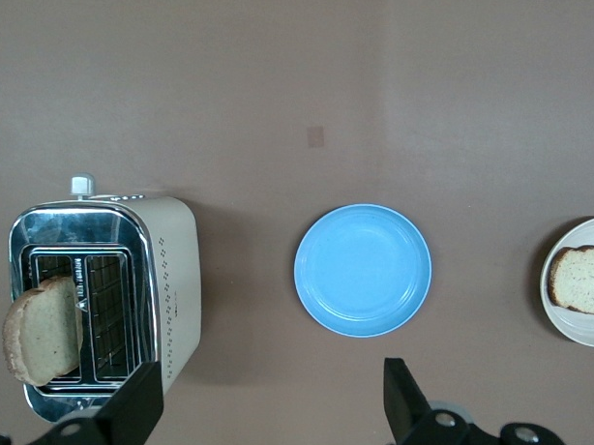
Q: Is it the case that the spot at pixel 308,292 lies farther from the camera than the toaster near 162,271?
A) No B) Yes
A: B)
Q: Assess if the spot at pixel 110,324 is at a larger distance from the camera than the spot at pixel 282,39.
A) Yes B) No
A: B)
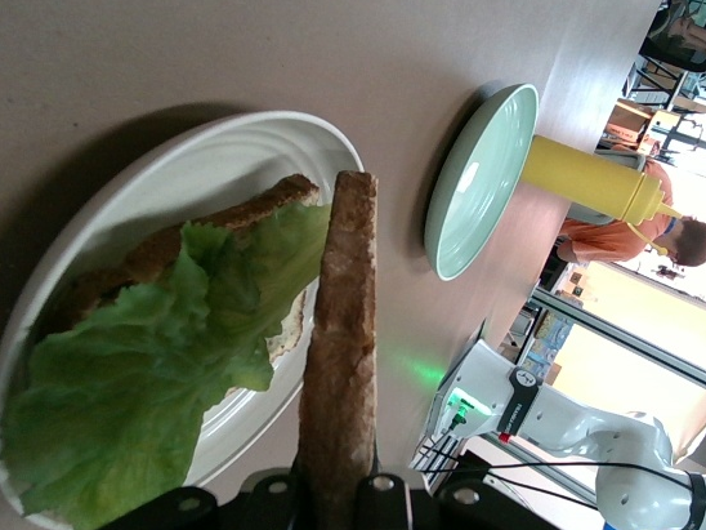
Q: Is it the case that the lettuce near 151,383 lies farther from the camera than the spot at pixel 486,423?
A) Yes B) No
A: B)
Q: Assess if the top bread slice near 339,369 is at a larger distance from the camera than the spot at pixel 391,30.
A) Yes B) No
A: B)
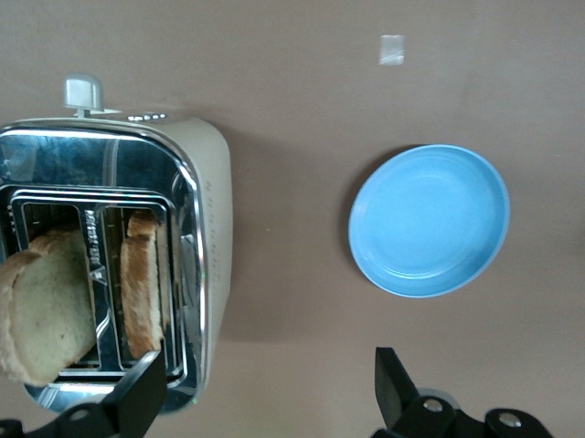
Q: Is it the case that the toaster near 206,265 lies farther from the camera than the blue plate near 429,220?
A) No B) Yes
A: A)
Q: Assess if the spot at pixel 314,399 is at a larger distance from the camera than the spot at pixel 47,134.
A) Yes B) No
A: A)
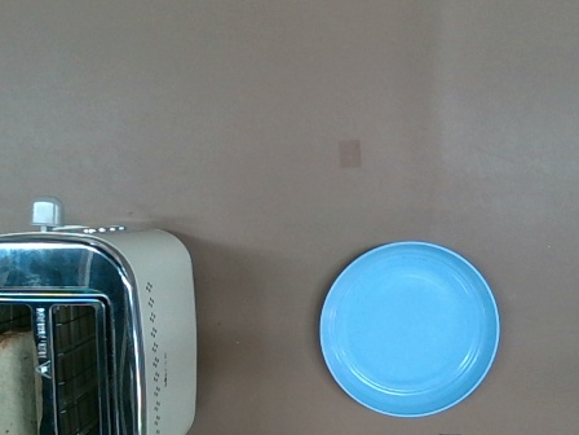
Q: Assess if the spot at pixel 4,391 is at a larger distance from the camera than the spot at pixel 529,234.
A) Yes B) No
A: B)
